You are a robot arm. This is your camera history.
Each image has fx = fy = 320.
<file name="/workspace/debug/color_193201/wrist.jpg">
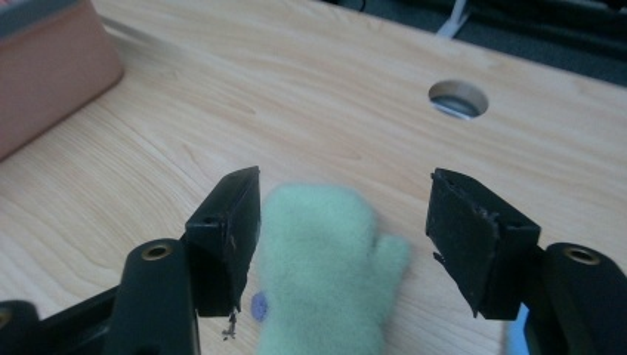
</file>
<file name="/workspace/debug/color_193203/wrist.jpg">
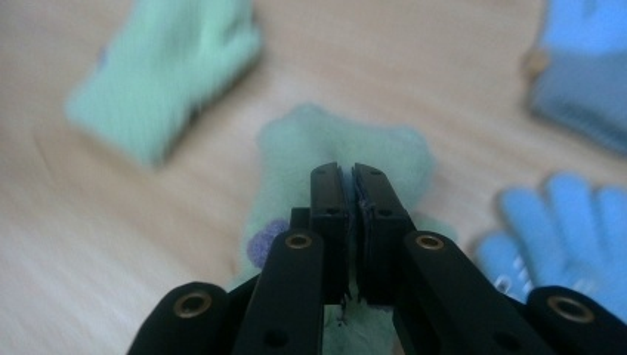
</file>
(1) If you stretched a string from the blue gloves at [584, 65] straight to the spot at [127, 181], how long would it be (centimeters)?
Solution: 23.2cm
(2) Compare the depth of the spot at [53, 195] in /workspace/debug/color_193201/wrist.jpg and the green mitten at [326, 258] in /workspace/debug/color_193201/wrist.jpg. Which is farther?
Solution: The spot at [53, 195] in /workspace/debug/color_193201/wrist.jpg
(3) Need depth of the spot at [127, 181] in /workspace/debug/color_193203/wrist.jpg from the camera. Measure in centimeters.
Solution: 15.4cm
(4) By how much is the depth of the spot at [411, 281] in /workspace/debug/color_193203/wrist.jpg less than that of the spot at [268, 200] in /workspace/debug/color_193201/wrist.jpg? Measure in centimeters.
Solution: 13.3cm
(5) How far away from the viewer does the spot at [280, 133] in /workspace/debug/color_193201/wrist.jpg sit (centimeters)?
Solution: 25.7cm
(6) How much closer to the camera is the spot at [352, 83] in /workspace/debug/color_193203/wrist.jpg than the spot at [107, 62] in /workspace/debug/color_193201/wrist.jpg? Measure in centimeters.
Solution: 10.4cm
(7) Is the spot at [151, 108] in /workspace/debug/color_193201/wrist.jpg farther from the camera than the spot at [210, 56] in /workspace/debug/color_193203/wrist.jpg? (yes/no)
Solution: Yes
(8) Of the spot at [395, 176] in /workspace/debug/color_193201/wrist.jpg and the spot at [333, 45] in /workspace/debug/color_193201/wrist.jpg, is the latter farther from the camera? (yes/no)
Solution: Yes
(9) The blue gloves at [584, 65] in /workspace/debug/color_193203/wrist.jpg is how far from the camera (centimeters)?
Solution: 16.0cm
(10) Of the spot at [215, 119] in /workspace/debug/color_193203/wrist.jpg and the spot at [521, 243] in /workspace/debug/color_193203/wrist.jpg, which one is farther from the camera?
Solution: The spot at [215, 119] in /workspace/debug/color_193203/wrist.jpg
